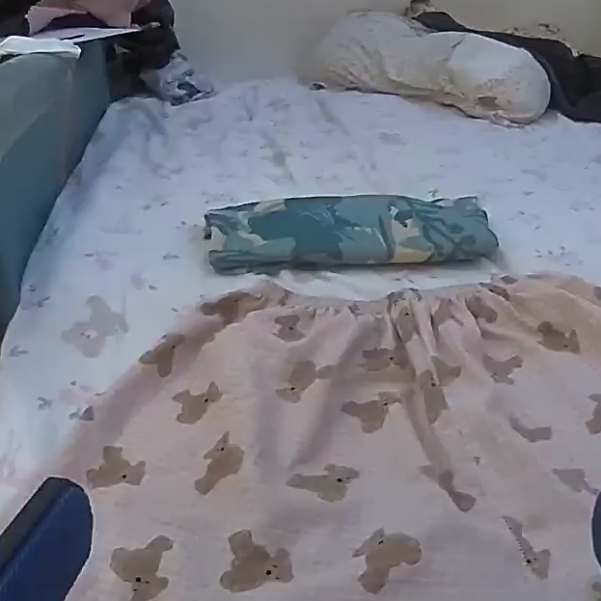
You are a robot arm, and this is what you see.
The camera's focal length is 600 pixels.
The dark green garment at (x=264, y=235) is how far from the white flowered bedsheet at (x=575, y=197)? Use meters. A rough figure will do. Number only.
0.48
Range to the dark green garment at (x=264, y=235)? Use meters. A rough figure will do. Number only.
0.61
length the dark green garment at (x=264, y=235) please
Use meters. A rough figure will do. Number only.
0.31
